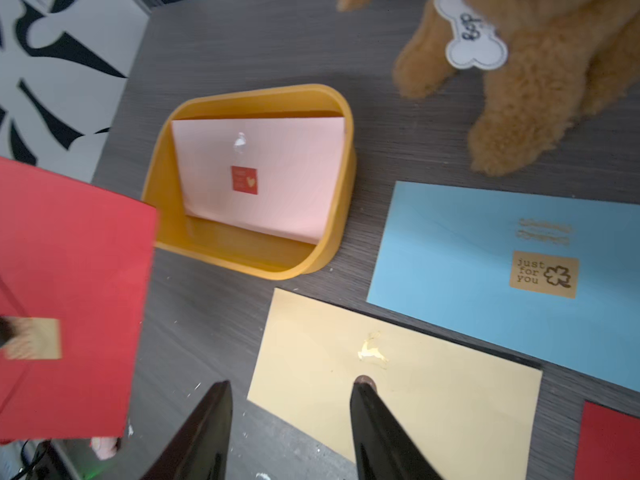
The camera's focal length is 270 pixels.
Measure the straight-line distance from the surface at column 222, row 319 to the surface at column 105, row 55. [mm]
roughly 574 mm
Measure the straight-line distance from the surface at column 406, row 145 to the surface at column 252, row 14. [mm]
roughly 321 mm
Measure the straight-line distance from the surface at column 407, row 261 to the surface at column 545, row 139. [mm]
roughly 118 mm
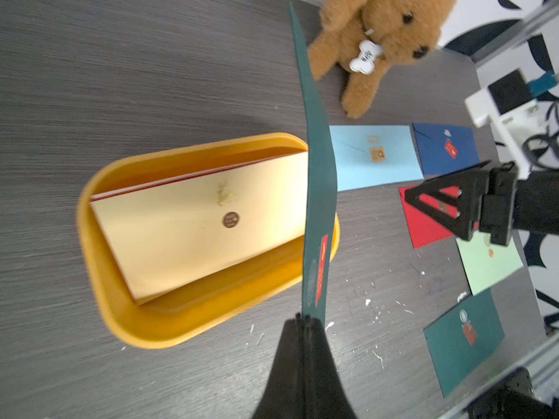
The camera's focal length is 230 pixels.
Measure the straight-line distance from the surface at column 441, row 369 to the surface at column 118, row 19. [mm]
roughly 689 mm
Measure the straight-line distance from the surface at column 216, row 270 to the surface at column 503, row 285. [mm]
roughly 619 mm
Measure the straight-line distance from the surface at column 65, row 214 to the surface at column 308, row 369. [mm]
roughly 296 mm
